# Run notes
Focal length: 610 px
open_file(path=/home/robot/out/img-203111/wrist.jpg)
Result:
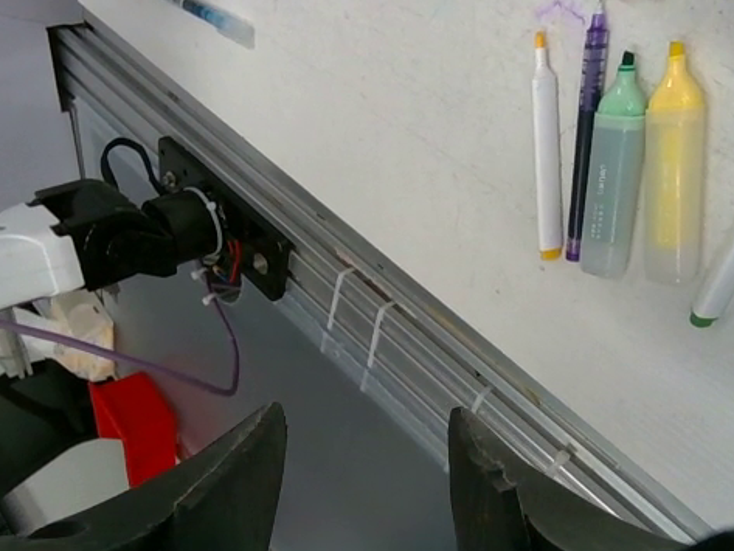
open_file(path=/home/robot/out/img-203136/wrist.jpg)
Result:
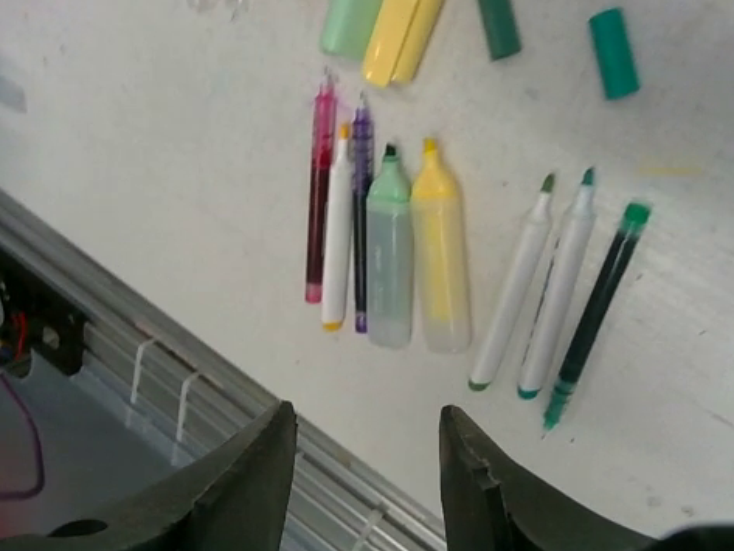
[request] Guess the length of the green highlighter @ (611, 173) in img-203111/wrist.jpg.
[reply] 10.3 cm
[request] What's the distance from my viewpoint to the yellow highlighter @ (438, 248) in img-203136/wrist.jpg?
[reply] 28.5 cm
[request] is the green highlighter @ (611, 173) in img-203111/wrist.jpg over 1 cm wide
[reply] Yes
